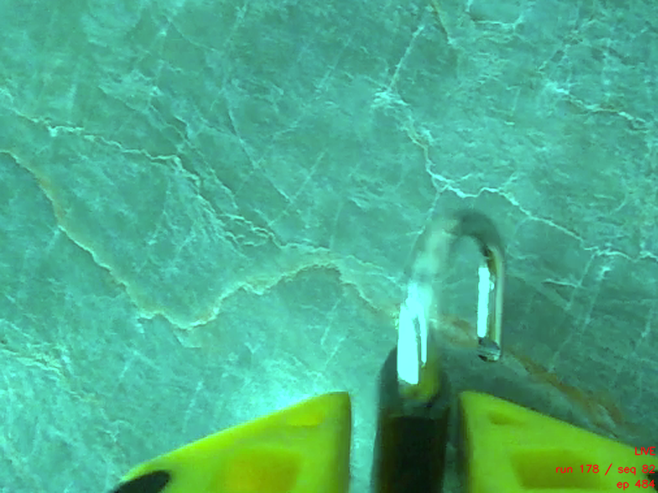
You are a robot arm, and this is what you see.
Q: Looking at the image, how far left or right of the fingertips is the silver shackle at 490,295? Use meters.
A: right: 0.02 metres
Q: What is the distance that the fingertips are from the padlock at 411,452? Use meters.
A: 0.01 metres
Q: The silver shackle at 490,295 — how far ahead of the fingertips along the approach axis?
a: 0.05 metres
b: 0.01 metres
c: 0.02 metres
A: c: 0.02 metres
